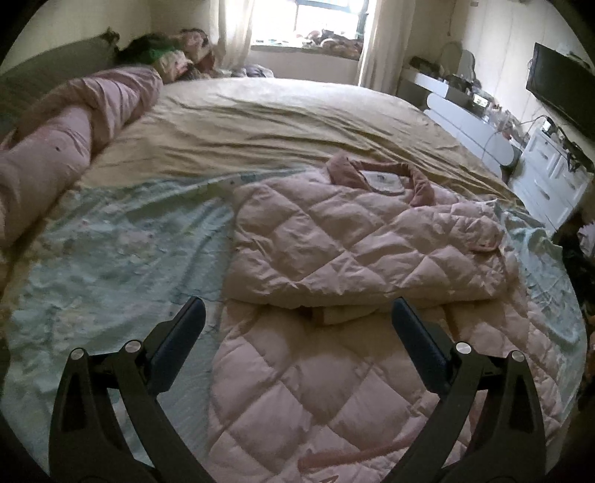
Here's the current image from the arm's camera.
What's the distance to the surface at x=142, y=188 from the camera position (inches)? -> The surface at x=142, y=188 sits about 15.4 inches away.
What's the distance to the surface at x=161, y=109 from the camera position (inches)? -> The surface at x=161, y=109 sits about 29.2 inches away.
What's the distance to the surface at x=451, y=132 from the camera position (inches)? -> The surface at x=451, y=132 sits about 58.4 inches away.
